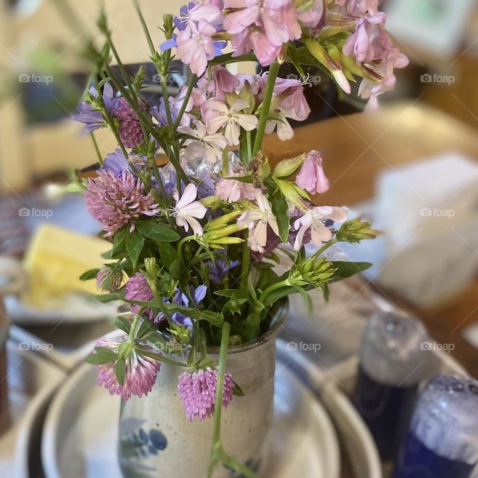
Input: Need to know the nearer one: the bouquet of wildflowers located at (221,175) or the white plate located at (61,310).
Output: The bouquet of wildflowers
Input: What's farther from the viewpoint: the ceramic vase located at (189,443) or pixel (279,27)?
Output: The ceramic vase located at (189,443)
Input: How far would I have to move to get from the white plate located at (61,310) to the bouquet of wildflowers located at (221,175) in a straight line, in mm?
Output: 270 mm
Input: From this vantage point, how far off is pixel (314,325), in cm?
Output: 60.2 cm
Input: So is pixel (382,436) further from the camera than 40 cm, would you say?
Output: Yes
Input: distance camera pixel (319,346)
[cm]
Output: 60.7 cm
